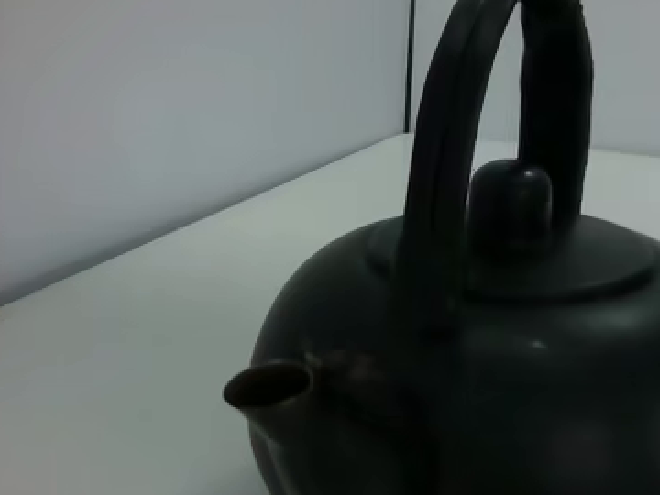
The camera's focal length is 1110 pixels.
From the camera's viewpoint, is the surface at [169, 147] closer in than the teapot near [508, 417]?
No
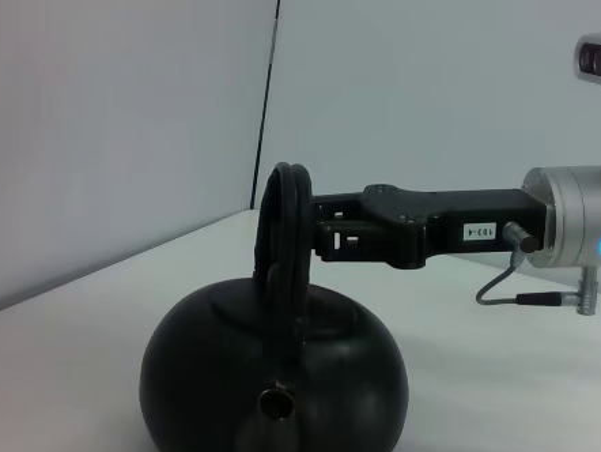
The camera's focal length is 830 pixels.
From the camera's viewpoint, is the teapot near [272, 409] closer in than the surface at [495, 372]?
Yes
